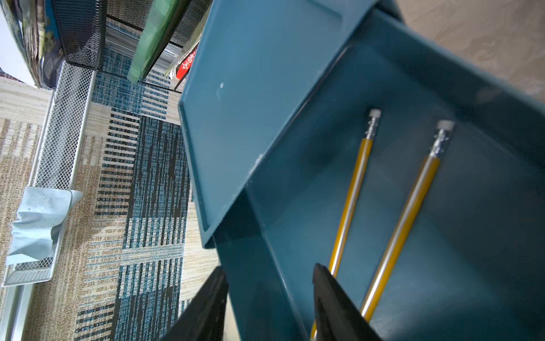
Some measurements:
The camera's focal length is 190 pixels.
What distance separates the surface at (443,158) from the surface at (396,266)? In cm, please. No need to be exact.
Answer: 7 cm
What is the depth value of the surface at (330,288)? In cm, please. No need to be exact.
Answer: 8 cm
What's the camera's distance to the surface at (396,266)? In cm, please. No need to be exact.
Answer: 13 cm
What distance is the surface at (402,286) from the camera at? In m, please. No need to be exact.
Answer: 0.12 m
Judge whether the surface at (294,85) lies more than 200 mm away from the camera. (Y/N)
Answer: N
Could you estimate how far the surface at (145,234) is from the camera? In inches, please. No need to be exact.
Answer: 19 in
